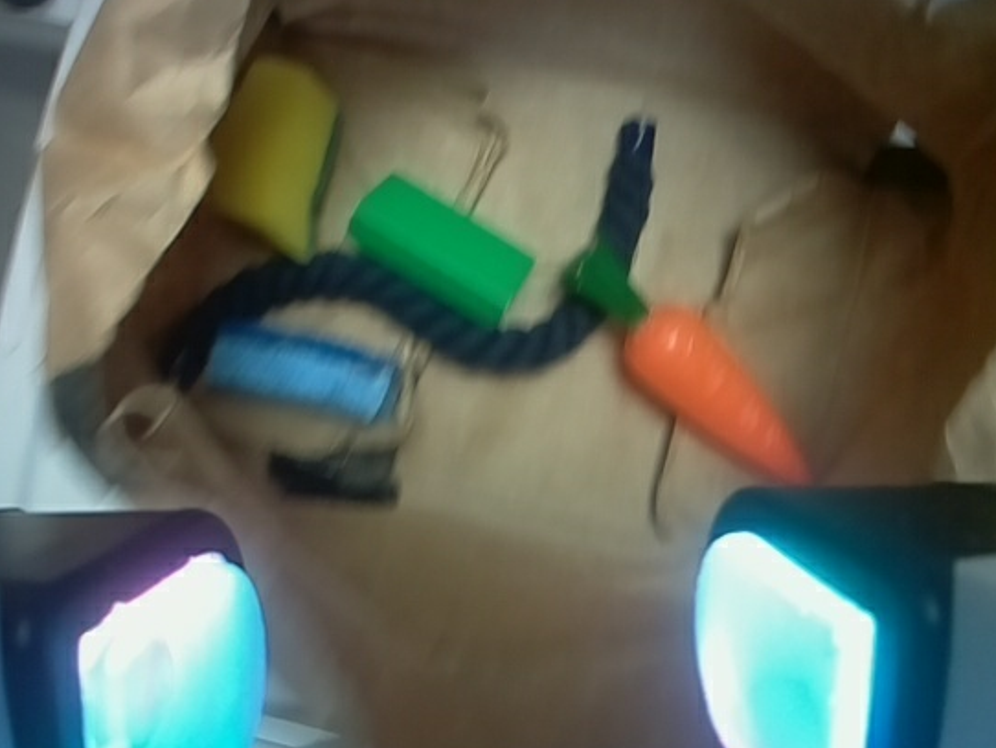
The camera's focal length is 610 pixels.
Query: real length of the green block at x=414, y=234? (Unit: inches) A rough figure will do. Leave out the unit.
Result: 2
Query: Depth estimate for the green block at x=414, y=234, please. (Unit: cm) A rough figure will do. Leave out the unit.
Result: 20
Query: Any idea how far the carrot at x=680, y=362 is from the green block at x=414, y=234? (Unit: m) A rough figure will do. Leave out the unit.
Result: 0.10
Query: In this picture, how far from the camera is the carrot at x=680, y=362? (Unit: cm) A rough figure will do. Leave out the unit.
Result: 20
